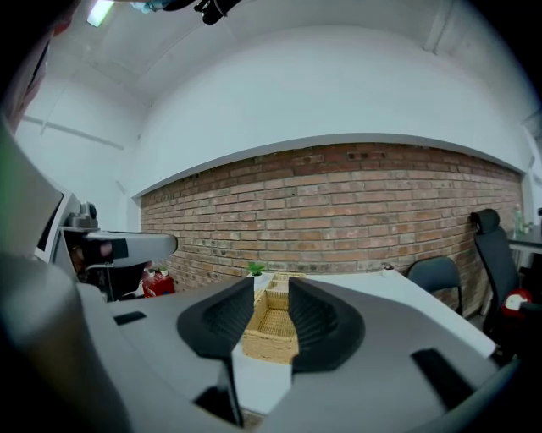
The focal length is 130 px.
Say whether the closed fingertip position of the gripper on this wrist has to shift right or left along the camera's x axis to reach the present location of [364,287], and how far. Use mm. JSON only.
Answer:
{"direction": "right", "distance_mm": 386}

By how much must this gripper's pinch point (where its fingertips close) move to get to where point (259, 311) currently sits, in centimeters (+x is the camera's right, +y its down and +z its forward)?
(-2.2, 21.3, 18.8)

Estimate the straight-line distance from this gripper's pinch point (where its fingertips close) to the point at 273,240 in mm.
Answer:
581

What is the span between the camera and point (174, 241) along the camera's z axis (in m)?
0.12

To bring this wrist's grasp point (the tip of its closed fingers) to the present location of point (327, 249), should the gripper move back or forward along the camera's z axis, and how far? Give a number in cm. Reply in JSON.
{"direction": "forward", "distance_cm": 48.4}

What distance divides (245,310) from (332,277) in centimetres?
60.2

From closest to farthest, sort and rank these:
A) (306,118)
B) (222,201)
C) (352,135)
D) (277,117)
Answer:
(352,135) → (306,118) → (277,117) → (222,201)

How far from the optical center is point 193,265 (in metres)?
0.86

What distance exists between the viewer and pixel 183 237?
0.91 meters

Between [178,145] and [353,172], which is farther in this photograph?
[178,145]

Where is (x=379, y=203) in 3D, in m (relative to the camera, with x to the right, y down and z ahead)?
(0.543, -0.050, 0.519)

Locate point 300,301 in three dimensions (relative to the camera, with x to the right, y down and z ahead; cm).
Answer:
(2.3, 6.9, 8.7)

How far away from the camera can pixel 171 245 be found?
0.12 meters

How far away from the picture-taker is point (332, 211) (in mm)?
594

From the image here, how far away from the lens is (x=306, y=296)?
0.08 m

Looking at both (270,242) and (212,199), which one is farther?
(212,199)

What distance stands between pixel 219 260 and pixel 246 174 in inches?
22.71

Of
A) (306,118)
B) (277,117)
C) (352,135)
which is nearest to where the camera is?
(352,135)

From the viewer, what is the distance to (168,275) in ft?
3.20

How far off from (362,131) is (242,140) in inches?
23.14

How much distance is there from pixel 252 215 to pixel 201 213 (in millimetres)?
409

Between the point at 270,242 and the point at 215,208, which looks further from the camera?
the point at 215,208

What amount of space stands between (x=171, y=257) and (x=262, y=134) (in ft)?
4.05

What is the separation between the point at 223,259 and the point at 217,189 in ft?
1.52

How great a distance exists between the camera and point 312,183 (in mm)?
632

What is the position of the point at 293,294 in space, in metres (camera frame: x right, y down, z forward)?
(0.020, 0.069, 0.097)

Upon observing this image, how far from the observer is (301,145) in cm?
59.1
